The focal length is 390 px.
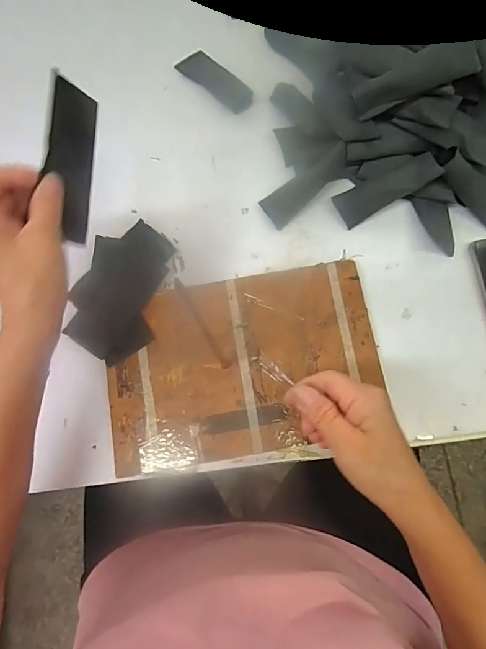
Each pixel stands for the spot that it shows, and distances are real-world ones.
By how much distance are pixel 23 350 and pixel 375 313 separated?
331 mm

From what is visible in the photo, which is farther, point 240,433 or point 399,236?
point 399,236

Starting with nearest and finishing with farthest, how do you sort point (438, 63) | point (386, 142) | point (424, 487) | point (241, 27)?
1. point (424, 487)
2. point (438, 63)
3. point (386, 142)
4. point (241, 27)

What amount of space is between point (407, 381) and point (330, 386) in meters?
0.154

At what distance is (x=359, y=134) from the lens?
393 millimetres

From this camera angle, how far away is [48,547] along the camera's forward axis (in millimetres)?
1091

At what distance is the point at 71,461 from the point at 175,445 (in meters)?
0.108

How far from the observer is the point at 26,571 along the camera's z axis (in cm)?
107.7

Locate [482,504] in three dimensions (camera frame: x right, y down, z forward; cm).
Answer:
(66.6, 50.0, 109.5)

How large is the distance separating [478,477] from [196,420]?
1.063 m

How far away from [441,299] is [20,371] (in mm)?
402

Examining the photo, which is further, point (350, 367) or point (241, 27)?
point (241, 27)

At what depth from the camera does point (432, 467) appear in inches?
44.18

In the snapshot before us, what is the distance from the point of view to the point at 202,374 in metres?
0.399

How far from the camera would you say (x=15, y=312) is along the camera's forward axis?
266 millimetres

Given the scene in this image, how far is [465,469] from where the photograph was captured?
1115 millimetres

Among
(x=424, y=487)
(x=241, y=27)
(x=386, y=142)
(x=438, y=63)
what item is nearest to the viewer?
(x=424, y=487)

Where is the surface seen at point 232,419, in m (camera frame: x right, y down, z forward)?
(-0.010, 0.093, 0.389)

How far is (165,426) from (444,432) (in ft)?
0.907

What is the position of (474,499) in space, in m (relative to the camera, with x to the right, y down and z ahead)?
(0.646, 0.487, 1.099)

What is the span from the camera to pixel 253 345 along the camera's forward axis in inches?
15.88

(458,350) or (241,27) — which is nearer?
(458,350)

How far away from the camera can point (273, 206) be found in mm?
448
